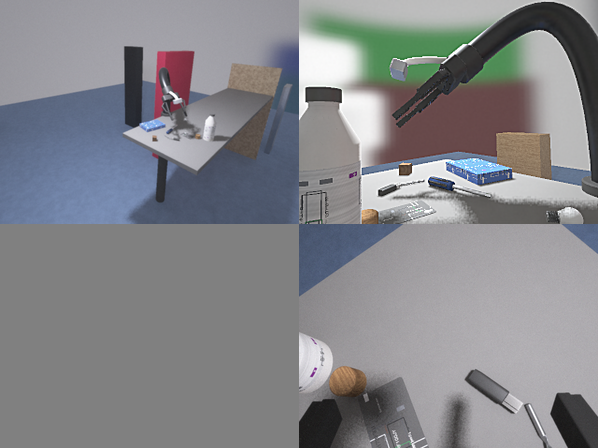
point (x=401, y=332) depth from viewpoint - 0.258 m
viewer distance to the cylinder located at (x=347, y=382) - 0.225 m
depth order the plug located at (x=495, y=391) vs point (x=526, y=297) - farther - Point (x=526, y=297)
